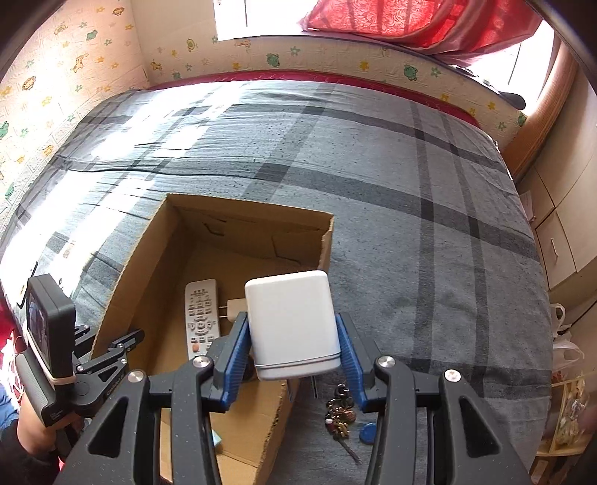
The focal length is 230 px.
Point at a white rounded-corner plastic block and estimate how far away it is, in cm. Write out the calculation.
Pixel: (291, 320)
Edges: (250, 332), (336, 320)
Size in the image = sqrt((336 - 250)^2 + (332 - 320)^2) = 87 px
True size ≈ 4.0 cm
Depth = focal length * true size / size in the image = 230 * 4.0 / 87 = 10.6 cm
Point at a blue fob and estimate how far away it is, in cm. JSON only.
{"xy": [368, 433], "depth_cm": 20.7}
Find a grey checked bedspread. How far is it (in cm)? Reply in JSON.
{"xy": [428, 223], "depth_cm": 36.1}
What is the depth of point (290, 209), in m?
0.226
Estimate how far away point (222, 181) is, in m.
0.423
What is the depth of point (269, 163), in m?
0.441
